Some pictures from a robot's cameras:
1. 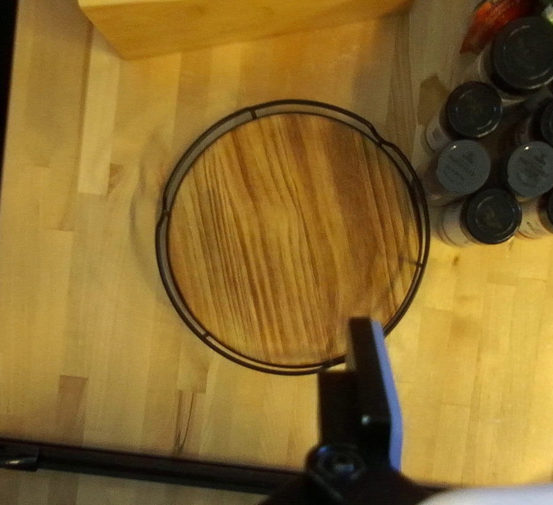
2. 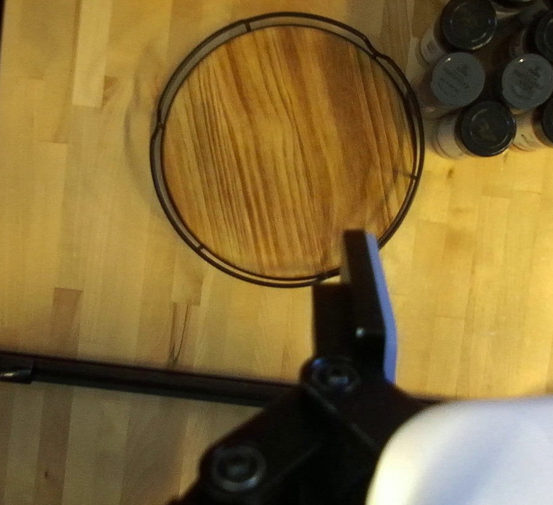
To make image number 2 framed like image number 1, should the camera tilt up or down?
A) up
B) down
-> A)
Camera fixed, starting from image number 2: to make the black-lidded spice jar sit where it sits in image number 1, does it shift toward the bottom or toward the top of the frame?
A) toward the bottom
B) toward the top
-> A)
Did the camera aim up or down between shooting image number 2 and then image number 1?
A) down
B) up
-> B)
